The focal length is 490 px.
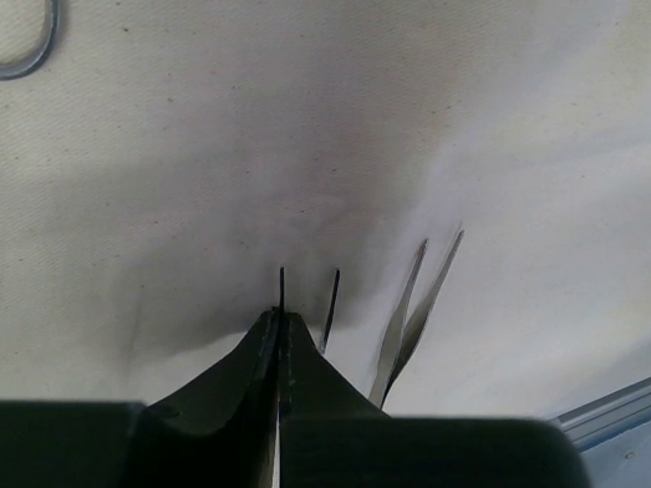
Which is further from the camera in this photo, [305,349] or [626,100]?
[626,100]

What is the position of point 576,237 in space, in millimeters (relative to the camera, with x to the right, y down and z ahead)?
(99, -3, 197)

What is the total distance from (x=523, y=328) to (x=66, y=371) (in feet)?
0.622

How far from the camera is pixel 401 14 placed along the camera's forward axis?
0.109m

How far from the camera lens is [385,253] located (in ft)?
0.505

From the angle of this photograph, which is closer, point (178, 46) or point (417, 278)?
point (178, 46)

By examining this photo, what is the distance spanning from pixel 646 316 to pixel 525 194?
0.176 metres

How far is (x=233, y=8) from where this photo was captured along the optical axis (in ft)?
0.306

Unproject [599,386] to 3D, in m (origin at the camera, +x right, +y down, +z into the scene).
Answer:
(0.182, 0.095, 0.328)

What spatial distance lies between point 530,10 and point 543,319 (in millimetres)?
150

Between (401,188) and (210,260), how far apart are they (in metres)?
0.057

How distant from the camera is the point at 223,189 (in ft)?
0.379

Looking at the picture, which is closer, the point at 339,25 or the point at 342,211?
the point at 339,25

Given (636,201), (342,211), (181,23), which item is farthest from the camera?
(636,201)

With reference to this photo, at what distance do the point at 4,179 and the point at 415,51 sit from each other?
0.304ft

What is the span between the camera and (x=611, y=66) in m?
0.147

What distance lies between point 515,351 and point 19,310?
8.35 inches

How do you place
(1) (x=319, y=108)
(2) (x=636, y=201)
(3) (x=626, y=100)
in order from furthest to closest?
(2) (x=636, y=201) > (3) (x=626, y=100) > (1) (x=319, y=108)

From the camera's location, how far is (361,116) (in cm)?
12.0

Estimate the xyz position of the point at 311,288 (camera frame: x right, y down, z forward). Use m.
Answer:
(-0.004, 0.014, 0.149)

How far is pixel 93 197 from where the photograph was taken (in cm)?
10.2

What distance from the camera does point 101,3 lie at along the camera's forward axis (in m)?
0.084

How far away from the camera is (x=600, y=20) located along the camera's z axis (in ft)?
0.440
